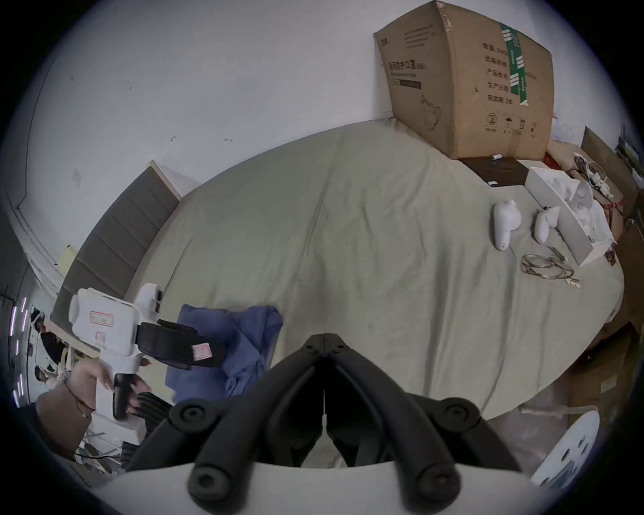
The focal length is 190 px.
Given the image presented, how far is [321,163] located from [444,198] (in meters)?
0.420

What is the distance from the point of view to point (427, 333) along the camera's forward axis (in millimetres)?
222

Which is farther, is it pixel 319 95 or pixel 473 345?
pixel 319 95

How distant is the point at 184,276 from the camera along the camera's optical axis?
0.472 m

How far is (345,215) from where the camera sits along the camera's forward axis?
40.6 cm

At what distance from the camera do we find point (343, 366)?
74mm

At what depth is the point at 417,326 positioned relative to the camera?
23.4cm

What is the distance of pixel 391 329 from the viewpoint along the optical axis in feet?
0.798

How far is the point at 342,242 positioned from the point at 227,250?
1.019 feet

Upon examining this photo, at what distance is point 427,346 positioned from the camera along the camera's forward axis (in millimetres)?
212

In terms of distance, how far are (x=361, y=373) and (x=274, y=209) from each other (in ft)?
1.648

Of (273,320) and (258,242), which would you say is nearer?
(273,320)

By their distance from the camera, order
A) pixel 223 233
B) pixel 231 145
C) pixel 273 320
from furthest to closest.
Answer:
1. pixel 231 145
2. pixel 223 233
3. pixel 273 320

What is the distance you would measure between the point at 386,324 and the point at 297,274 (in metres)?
0.180

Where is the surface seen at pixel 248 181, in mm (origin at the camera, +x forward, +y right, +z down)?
(726, -311, -324)

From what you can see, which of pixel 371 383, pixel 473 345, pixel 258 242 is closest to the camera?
pixel 371 383

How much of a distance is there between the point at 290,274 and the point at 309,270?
0.039 meters

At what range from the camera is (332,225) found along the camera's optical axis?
1.310ft

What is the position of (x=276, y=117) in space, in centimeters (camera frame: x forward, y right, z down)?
(82.3, -24.1, -74.9)

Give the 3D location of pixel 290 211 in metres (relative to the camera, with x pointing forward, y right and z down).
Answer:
(0.479, -0.080, -0.121)

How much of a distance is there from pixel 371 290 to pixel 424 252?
11.6cm

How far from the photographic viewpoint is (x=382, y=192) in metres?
0.421

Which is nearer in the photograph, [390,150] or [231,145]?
[390,150]
